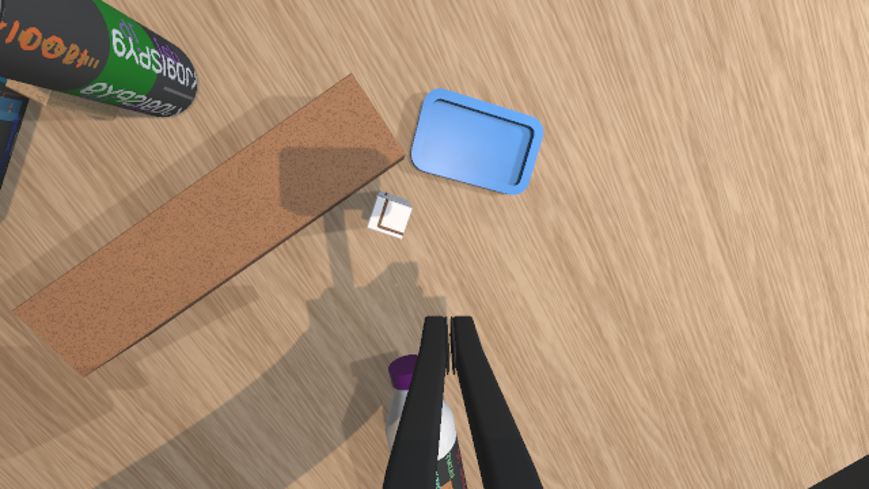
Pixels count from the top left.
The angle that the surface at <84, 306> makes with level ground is 0°.
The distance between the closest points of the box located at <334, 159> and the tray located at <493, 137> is 0.6cm.
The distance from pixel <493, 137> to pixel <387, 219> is 12.4cm.
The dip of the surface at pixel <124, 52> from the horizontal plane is 90°.
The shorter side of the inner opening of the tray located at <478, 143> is 4.7cm.
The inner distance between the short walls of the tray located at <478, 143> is 8.3cm.
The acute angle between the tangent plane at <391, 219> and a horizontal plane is 0°.
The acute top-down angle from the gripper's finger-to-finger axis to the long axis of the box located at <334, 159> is 34°.
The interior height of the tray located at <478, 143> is 0.8cm.
